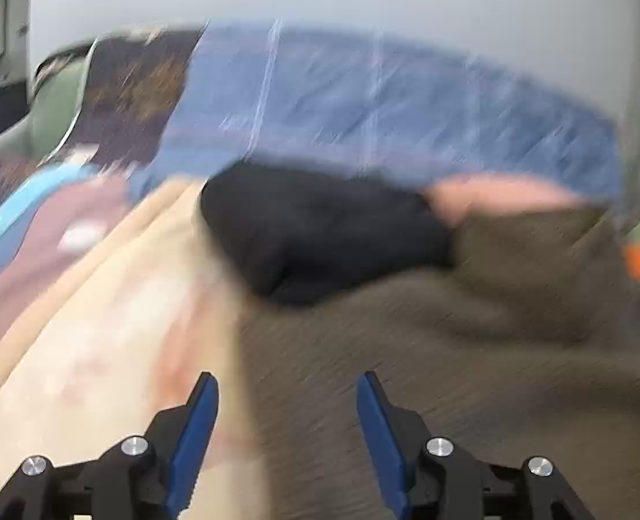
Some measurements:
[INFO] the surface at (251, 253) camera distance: 10.2 in
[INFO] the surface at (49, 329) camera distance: 10.9 in
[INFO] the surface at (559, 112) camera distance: 37.5 in
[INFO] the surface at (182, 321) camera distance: 11.3 in
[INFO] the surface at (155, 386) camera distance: 8.8 in
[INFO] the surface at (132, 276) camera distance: 14.2 in
